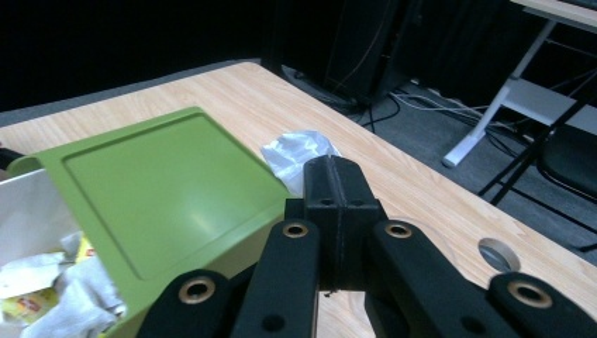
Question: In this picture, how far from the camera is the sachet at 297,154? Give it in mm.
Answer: approx. 163 millimetres

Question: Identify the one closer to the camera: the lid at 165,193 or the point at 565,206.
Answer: the lid at 165,193

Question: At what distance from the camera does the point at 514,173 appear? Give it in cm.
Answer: approx. 97.1 centimetres

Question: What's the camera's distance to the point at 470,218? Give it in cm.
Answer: approx. 41.1 centimetres

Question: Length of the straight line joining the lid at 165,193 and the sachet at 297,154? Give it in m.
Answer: approx. 0.098 metres

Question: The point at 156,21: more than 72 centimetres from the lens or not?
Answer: yes

